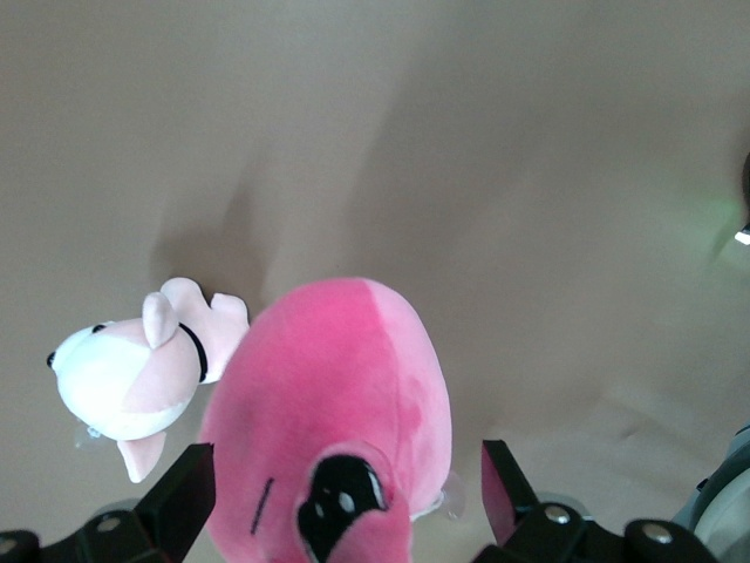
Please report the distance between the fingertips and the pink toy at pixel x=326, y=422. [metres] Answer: 0.027
